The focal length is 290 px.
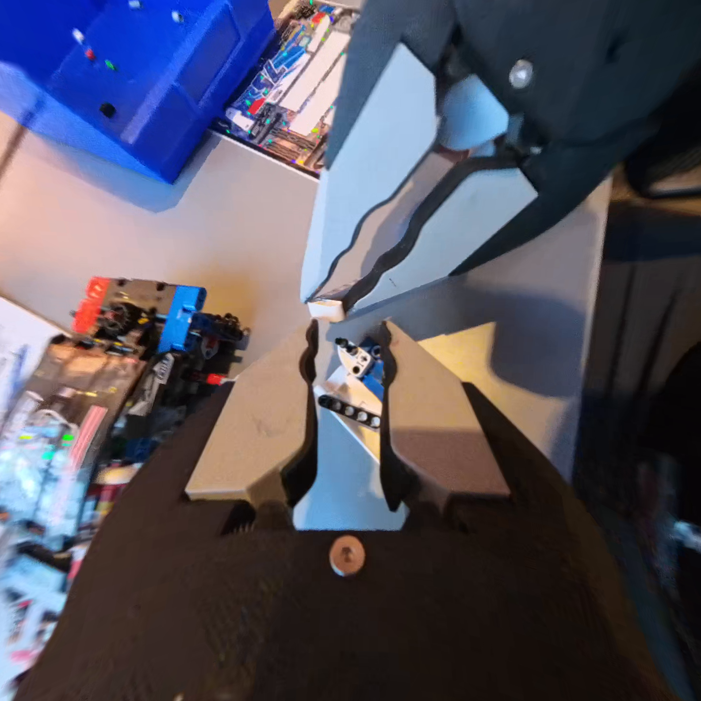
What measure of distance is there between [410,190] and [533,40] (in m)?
0.133

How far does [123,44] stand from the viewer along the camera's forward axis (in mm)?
329

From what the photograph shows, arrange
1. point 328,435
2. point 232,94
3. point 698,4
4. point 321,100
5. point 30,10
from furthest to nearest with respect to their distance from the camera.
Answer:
point 30,10 → point 232,94 → point 321,100 → point 328,435 → point 698,4

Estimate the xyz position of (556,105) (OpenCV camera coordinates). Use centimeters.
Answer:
(6.0, -7.2, 8.6)

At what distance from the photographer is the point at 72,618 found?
4.6 cm

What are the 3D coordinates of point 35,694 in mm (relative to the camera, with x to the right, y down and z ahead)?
(-42, 46, 40)

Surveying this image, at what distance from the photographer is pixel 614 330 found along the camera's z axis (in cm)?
23.8

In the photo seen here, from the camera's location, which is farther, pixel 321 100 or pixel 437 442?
pixel 321 100

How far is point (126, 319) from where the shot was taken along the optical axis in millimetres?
170

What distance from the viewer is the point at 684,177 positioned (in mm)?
186

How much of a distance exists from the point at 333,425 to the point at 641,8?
0.192m

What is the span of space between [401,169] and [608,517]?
270mm

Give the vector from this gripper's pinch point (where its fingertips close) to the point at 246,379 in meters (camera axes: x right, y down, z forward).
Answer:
(-0.033, 0.024, -0.058)

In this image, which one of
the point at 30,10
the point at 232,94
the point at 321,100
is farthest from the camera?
the point at 30,10

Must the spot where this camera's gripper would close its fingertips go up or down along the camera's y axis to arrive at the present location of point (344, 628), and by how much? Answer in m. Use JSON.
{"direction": "down", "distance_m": 0.055}

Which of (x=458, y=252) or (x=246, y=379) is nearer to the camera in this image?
(x=246, y=379)

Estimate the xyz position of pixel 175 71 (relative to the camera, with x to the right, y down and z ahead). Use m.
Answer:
(-0.130, -0.206, 0.217)

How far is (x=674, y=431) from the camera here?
0.625 ft

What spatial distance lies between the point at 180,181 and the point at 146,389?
0.212m

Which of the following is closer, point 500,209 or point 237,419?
point 237,419

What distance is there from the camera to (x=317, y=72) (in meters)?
0.255

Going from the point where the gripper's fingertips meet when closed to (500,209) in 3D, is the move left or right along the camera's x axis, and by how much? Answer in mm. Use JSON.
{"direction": "right", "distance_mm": 55}

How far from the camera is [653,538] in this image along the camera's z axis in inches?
7.13

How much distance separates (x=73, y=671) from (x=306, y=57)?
0.377 meters

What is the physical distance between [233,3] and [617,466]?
17.87 inches

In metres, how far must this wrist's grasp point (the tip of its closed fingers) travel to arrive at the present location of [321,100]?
0.217

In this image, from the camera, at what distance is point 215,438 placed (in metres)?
0.075
